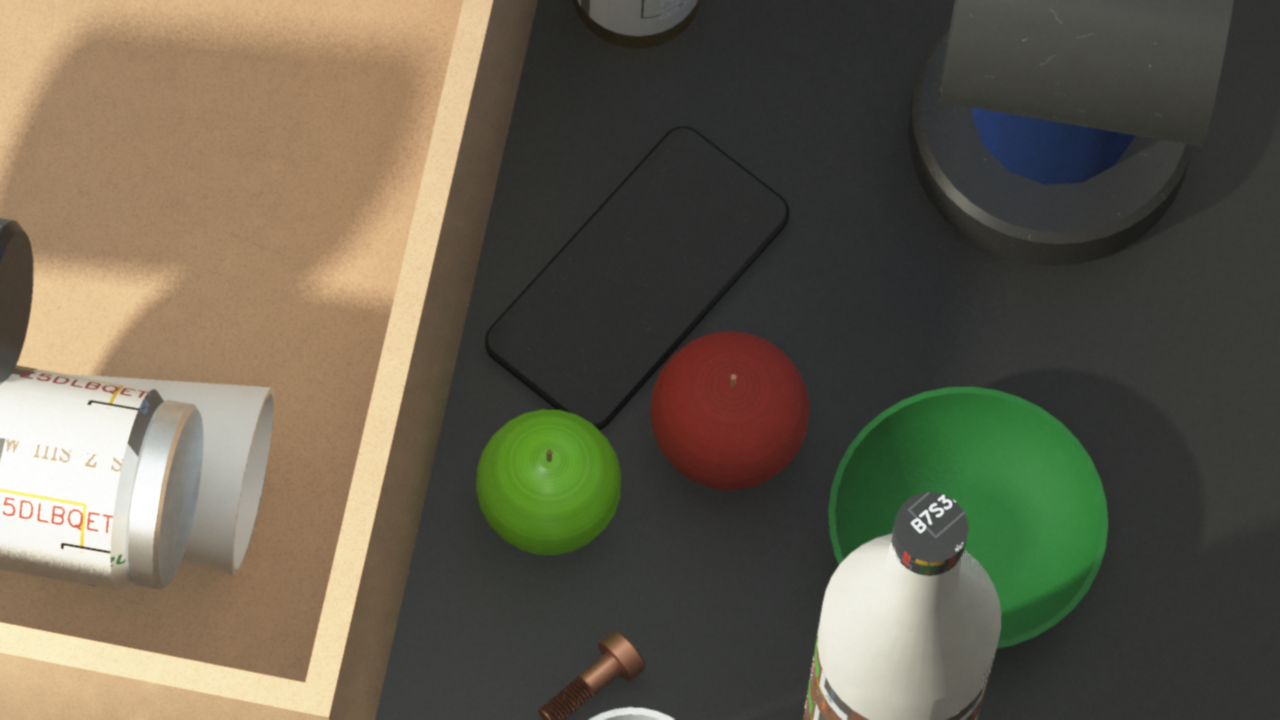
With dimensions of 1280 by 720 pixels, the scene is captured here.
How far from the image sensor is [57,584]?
2.555 meters

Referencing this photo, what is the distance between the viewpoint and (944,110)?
261.5 cm

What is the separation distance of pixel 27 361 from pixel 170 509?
19.6 centimetres

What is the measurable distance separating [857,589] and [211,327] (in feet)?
1.337

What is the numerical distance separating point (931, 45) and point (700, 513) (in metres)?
0.250

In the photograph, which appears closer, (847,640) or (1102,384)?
(847,640)

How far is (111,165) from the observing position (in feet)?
8.626

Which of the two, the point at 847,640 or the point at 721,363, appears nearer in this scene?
the point at 847,640

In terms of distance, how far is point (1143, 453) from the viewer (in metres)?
2.593

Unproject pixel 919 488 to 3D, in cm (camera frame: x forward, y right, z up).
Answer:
(258.0, 12.9, -5.9)

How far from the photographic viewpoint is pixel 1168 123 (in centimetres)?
230.0

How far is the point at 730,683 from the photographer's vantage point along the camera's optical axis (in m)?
2.548

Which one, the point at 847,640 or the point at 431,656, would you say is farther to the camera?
the point at 431,656

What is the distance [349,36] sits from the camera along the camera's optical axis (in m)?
2.656

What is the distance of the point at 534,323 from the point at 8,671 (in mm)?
369

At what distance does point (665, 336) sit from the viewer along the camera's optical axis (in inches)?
102.34

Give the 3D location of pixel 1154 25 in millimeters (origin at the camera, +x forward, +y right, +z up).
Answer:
(2273, 209, 136)
